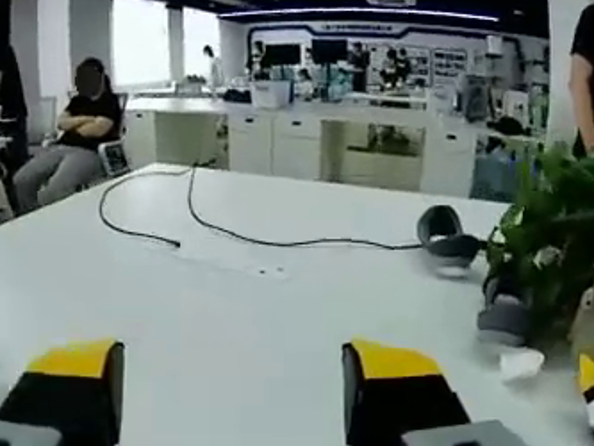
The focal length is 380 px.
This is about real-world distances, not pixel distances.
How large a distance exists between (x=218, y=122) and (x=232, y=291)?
3.259 m

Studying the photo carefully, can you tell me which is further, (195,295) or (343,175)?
(343,175)

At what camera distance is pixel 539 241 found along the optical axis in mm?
490

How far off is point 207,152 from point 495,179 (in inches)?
101.84

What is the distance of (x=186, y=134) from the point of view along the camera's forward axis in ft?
10.564

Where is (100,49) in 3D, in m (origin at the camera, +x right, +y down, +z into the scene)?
(-2.122, -1.902, 3.410)

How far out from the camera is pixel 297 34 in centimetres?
475.8

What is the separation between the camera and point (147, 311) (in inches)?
21.63

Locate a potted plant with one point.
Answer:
(580, 229)

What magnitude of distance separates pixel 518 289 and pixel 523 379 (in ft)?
0.468

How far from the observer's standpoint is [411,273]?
687 millimetres

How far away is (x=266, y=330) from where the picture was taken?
0.533 m

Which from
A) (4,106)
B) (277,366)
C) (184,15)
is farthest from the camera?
(184,15)

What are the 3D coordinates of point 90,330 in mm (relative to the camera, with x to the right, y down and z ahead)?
(-299, 171, 486)

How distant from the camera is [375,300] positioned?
61.1 centimetres

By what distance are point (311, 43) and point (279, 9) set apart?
759mm

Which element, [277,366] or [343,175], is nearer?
[277,366]

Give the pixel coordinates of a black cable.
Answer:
[209, 227]

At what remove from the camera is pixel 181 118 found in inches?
122.29
